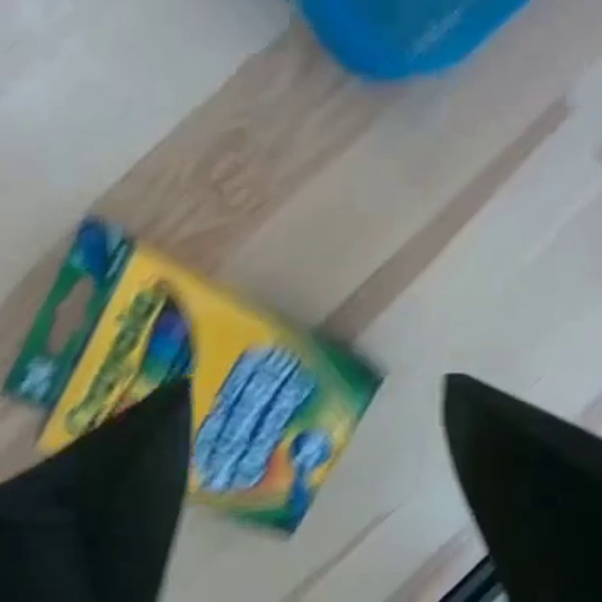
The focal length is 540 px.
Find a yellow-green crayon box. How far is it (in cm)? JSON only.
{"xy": [283, 387], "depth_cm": 18.8}
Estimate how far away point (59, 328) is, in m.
0.195
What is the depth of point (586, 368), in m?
0.251
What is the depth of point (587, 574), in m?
0.066
